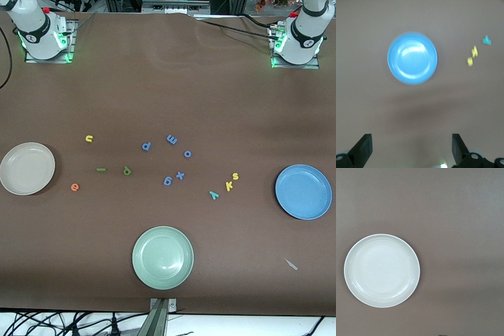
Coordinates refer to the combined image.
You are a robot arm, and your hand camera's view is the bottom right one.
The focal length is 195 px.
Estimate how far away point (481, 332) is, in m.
0.566
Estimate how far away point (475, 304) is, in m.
0.548
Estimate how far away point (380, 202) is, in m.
0.494
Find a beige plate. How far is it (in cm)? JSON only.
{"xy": [381, 270], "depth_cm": 52.8}
